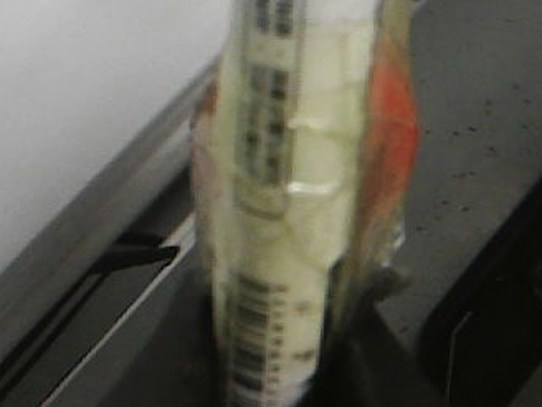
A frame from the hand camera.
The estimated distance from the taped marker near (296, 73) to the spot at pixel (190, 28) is 0.154 meters.
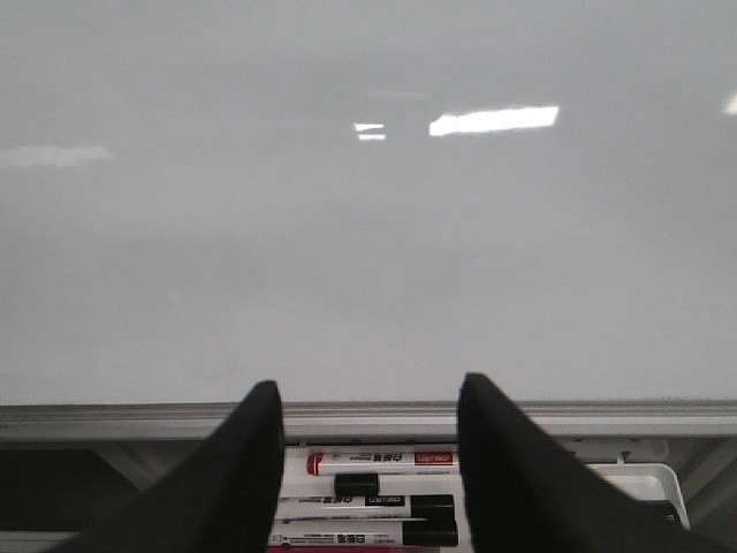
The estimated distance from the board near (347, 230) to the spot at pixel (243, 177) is 0.053 meters.
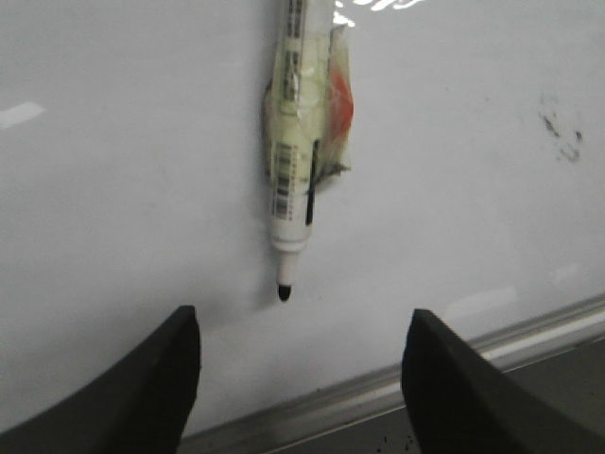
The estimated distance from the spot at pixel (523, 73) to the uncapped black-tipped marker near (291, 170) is 0.092 meters.
